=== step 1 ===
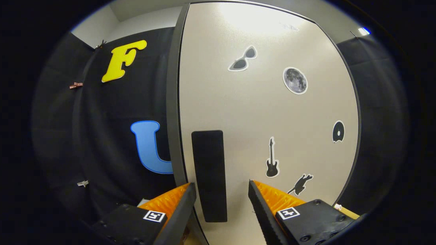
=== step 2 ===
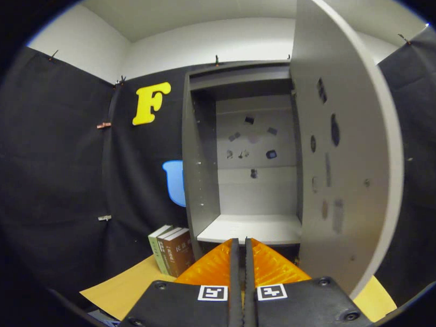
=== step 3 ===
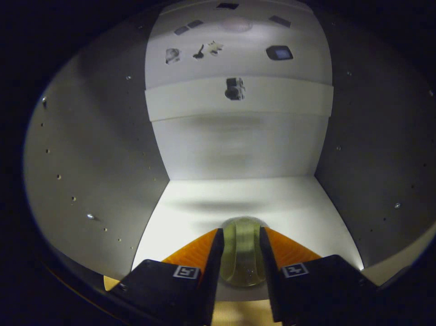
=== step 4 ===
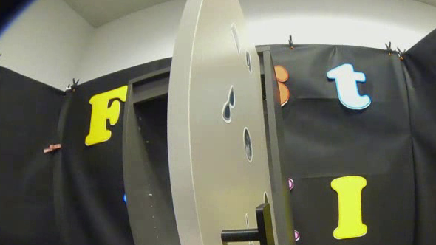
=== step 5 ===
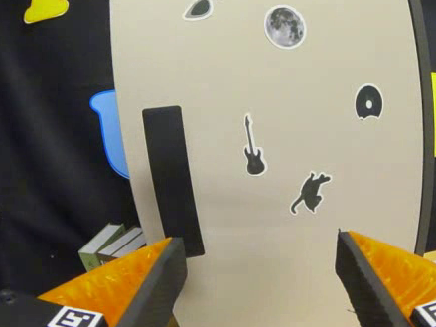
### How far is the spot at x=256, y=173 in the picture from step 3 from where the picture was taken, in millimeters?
Around 298 mm.

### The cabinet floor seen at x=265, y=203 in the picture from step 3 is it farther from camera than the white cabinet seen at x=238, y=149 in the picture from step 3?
No

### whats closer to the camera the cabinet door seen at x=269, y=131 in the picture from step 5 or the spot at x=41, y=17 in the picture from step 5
The cabinet door seen at x=269, y=131 in the picture from step 5 sits closer.

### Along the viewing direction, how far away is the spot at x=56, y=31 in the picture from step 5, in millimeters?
765 mm.

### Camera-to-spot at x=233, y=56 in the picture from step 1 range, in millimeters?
156 mm.

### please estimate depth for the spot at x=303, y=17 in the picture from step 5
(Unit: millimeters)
The camera is 276 mm from the spot at x=303, y=17 in the picture from step 5.

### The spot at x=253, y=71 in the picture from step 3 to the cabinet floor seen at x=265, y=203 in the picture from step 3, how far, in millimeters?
~254 mm

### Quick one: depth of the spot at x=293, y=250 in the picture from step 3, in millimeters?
Its depth is about 79 mm.

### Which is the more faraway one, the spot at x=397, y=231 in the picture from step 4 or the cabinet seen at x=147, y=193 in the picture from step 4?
It would be the spot at x=397, y=231 in the picture from step 4.

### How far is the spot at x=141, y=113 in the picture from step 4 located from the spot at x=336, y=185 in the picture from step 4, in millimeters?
Roughly 802 mm.

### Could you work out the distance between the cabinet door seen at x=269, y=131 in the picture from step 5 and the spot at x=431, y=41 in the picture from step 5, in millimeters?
Roughly 845 mm in a straight line.

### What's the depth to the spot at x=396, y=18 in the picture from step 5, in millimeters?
Its depth is about 304 mm.

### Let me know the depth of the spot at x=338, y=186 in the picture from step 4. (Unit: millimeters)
It's roughly 869 mm from the lens.

